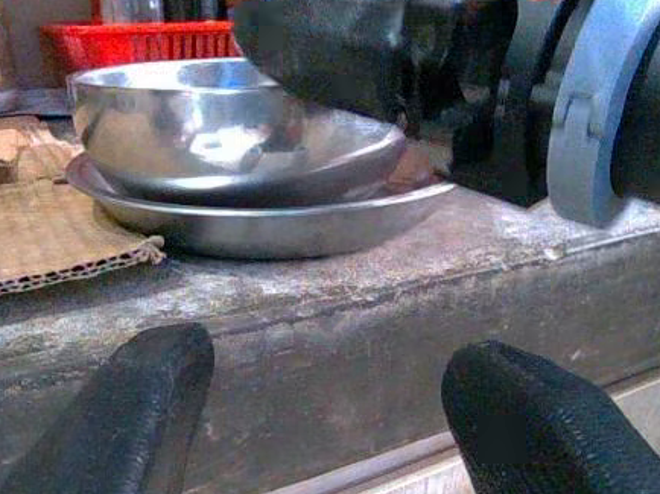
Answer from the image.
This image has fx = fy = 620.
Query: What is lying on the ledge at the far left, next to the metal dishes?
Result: A piece of brown corrugated cardboard lies next to them.
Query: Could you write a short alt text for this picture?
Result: Black gripper fingers face a worn ledge with shiny metal dishes and a piece of cardboard on it.
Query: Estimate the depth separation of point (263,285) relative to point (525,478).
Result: Approximately 140 millimeters.
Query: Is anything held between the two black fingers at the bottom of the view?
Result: No, nothing
